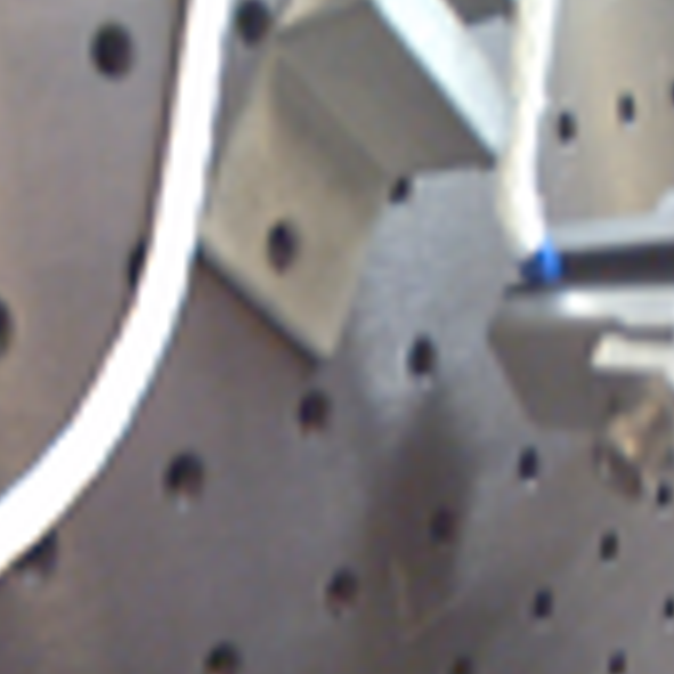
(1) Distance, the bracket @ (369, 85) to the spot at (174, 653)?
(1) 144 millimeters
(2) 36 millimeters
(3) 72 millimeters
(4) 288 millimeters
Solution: (3)
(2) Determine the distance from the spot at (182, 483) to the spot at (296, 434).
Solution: 20 millimeters
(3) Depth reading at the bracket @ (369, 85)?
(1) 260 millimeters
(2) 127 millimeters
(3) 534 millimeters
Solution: (2)
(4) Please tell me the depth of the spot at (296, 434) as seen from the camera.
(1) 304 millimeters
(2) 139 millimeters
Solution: (2)
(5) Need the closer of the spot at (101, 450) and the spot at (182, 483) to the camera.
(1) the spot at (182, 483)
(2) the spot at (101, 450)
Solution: (2)
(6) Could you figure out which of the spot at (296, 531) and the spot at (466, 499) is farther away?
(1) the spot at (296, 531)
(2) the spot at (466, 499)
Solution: (2)
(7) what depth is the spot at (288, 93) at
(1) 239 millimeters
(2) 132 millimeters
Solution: (2)
